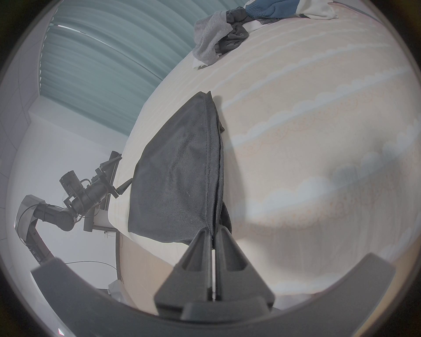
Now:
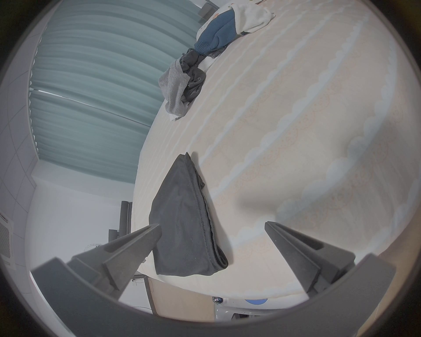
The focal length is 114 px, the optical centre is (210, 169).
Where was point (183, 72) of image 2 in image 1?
[227, 22]
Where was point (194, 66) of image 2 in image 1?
[239, 23]
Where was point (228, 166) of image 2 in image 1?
[267, 112]
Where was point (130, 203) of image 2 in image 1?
[119, 154]
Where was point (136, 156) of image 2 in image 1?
[139, 108]
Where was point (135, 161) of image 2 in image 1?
[136, 113]
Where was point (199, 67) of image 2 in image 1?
[244, 26]
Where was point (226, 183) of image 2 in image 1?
[260, 129]
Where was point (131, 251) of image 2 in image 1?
on the gripper
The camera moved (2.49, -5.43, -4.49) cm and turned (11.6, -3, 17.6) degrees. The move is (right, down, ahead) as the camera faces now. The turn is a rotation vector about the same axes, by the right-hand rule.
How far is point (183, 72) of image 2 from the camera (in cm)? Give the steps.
Same point in image 1: (227, 22)
Lens distortion: too large to triangulate
Depth ≈ 30.7 cm
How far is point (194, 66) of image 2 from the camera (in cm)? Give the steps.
Same point in image 1: (239, 23)
Lens distortion: too large to triangulate
Depth ≈ 32.7 cm
